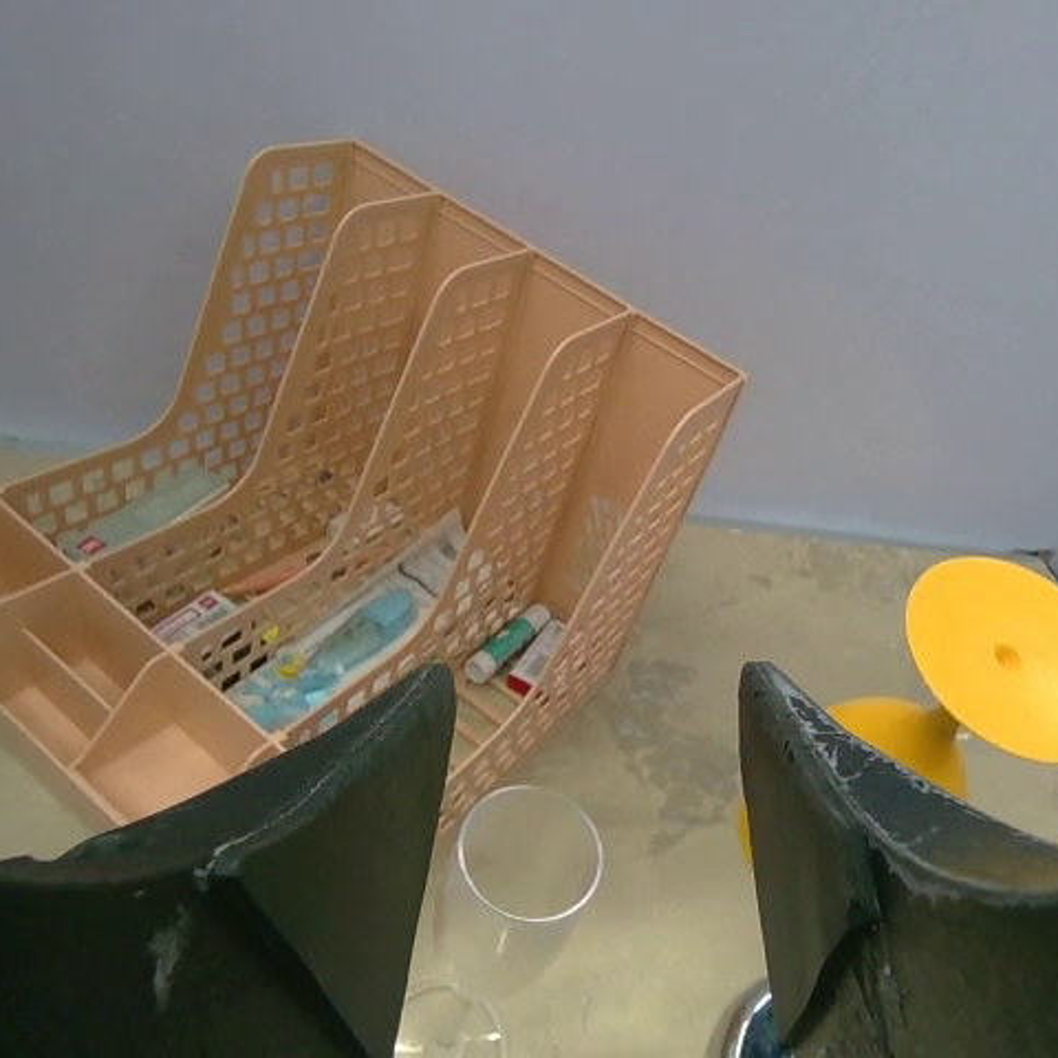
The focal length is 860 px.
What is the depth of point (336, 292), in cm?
53.0
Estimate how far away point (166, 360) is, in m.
0.661
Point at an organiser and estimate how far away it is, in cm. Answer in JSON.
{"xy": [452, 375], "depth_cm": 54.0}
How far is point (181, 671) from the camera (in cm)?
45.6
